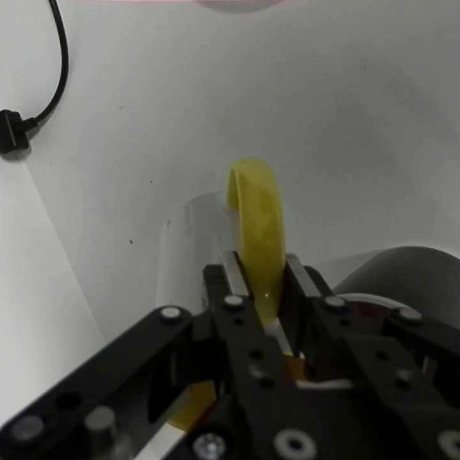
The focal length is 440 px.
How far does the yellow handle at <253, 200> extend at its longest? I make the yellow handle at <253, 200> about 6 cm.
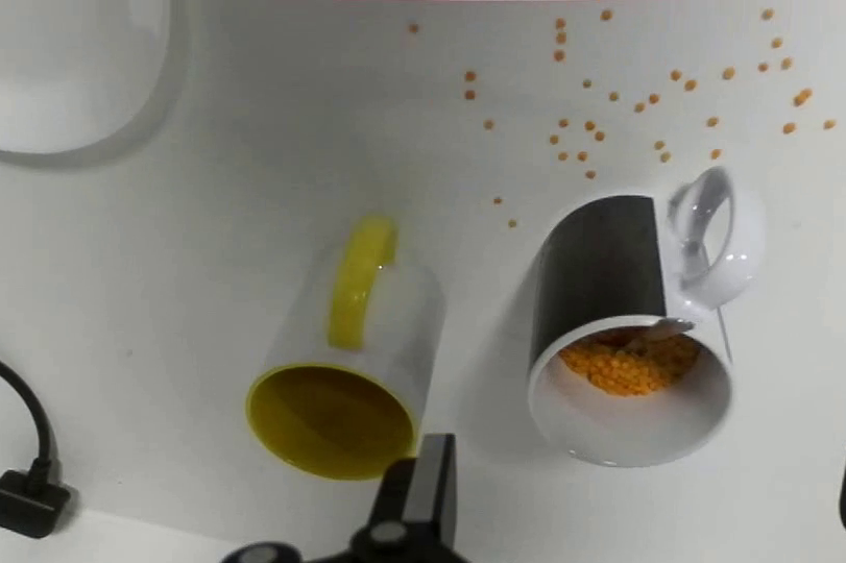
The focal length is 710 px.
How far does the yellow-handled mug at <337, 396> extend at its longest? I make the yellow-handled mug at <337, 396> about 12 cm.
